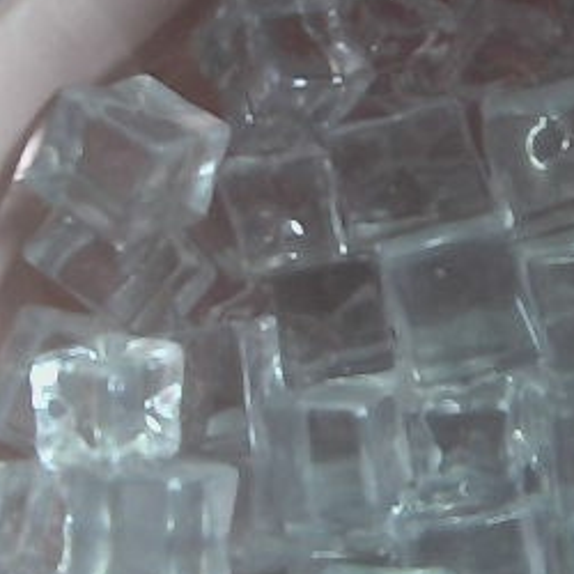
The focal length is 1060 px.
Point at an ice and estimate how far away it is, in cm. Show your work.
Pixel: (120, 154)
Endpoints: (49, 108), (207, 205)
Apparent size = sqrt((207 - 49)^2 + (205 - 108)^2) = 185 px
True size ≈ 3.0 cm
Distance from the camera = focal length * true size / apparent size = 1060 * 3.0 / 185 = 17.2 cm
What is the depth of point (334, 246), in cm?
17.7
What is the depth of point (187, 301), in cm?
18.0
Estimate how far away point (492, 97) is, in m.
0.179
